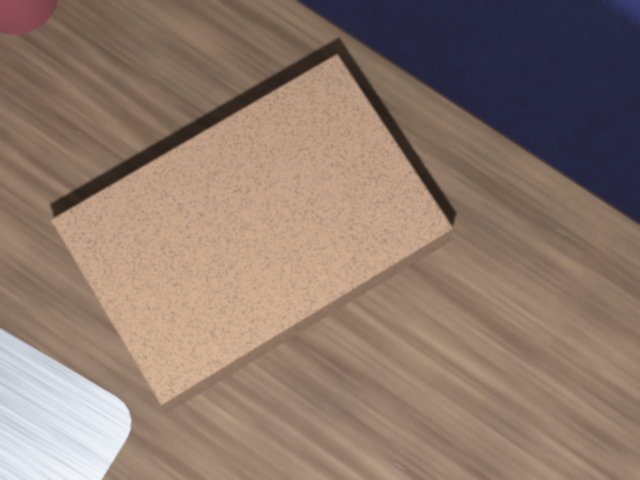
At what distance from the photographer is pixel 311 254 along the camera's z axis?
789 millimetres

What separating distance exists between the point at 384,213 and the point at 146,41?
17.0 cm

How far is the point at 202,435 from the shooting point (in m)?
0.795

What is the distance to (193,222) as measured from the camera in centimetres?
79.3

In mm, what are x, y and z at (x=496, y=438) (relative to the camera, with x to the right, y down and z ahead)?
(91, 102, 794)

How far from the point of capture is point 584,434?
2.608 ft

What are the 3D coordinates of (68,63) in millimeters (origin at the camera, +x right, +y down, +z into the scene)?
(-138, -97, 848)

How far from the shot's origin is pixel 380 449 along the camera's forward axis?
79.3 centimetres

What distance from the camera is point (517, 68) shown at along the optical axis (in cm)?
152.7

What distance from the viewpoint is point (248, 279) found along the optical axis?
0.785 metres

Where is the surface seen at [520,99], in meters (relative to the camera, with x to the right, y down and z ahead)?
(0.197, -0.138, 1.518)

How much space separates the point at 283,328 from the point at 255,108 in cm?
11.8

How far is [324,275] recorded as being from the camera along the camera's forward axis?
0.786m

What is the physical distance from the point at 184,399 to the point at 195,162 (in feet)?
0.401

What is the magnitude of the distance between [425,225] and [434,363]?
73 mm

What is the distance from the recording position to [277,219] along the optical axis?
79.3cm

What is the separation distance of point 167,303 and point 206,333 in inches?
1.00

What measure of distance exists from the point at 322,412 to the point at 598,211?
0.599ft
